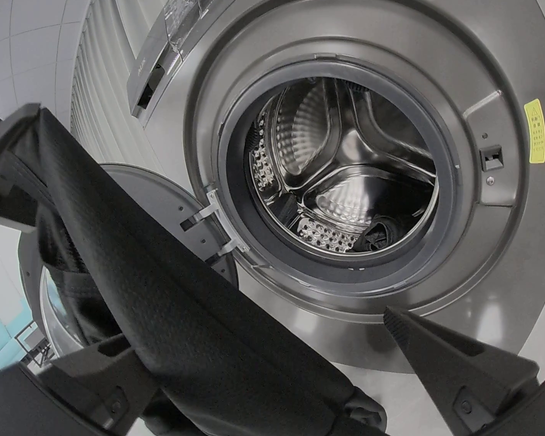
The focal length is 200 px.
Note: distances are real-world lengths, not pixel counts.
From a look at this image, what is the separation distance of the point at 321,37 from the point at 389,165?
35.9 cm

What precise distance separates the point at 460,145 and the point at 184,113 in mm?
348

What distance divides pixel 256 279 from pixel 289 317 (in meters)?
0.121

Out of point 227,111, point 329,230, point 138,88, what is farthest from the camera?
point 329,230

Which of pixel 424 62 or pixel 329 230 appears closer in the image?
pixel 424 62

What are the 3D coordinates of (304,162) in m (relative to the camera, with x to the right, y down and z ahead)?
(0.091, -0.158, 0.546)

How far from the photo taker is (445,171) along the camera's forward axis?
14.0cm

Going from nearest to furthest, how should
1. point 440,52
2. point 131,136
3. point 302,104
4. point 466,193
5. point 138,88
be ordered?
point 440,52 < point 466,193 < point 138,88 < point 302,104 < point 131,136

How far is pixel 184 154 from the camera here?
326 mm

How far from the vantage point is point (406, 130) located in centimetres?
35.8

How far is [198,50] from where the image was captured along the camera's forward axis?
198 mm

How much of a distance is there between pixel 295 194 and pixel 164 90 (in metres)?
0.448

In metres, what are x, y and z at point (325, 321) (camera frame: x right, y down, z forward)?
(0.101, 0.204, 0.357)

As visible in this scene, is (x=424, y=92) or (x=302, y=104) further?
(x=302, y=104)

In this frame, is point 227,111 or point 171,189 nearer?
point 227,111

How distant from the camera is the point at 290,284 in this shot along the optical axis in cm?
36.6

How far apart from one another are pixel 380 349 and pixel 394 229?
0.784 feet

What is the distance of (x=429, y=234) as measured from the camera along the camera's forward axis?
0.187 metres

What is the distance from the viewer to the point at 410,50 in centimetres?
10.9

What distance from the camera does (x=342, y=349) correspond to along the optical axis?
1.279 feet

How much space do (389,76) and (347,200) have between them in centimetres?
43.4

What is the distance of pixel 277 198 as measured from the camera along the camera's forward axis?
58.9cm

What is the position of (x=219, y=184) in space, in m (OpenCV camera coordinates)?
(-0.088, -0.056, 0.325)
